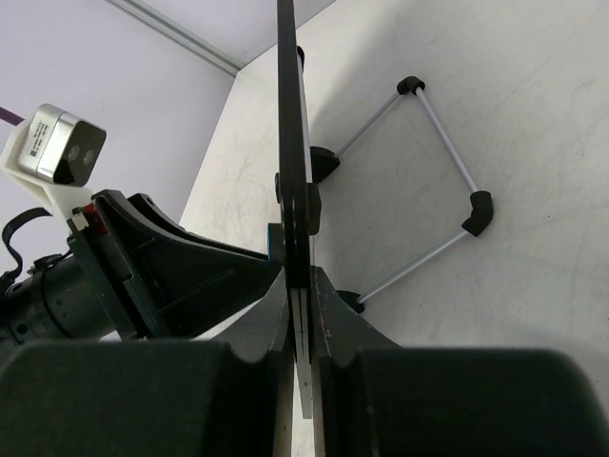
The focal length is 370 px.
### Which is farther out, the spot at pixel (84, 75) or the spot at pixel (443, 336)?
The spot at pixel (84, 75).

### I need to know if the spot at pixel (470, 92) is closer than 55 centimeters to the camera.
Yes.

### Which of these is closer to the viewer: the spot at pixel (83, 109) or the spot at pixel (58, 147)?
The spot at pixel (58, 147).

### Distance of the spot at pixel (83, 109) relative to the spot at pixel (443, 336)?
77.2 centimeters.

